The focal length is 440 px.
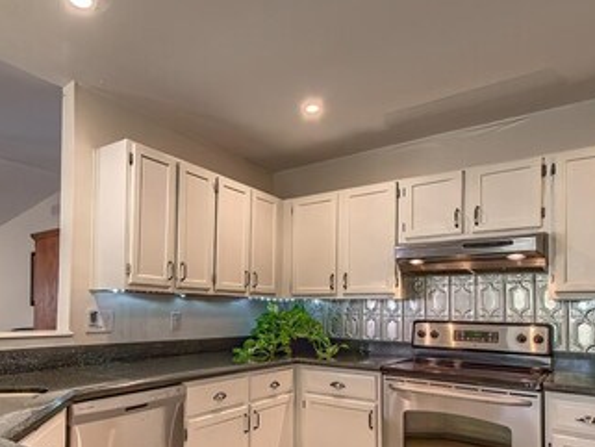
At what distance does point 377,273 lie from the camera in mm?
3177

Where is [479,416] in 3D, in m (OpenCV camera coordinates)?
(0.92, 1.02, 2.35)

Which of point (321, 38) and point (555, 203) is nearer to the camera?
point (321, 38)

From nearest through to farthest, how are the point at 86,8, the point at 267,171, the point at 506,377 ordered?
the point at 86,8 < the point at 506,377 < the point at 267,171

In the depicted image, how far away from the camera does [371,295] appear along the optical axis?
125 inches

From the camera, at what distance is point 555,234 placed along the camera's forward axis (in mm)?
2727

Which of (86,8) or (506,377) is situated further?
(506,377)

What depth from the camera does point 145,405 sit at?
188 centimetres

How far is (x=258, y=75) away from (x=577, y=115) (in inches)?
77.5

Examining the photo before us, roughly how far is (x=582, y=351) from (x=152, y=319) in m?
2.62

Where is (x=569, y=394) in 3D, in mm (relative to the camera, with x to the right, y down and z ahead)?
(1263, 829, 2218)

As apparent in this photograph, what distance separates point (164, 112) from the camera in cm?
291

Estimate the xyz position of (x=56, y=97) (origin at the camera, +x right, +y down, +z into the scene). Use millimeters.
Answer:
(-1554, -790, 2774)

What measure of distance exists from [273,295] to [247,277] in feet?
1.18

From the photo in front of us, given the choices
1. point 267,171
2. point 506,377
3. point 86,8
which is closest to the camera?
point 86,8

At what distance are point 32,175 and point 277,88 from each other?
11.4 feet

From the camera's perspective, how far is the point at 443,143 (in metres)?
3.51

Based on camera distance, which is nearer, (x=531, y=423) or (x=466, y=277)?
(x=531, y=423)

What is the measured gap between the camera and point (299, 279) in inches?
136

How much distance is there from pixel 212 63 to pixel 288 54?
396mm

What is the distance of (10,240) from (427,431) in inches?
232

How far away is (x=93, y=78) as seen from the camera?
2.49 metres

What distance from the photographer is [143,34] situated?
7.01ft
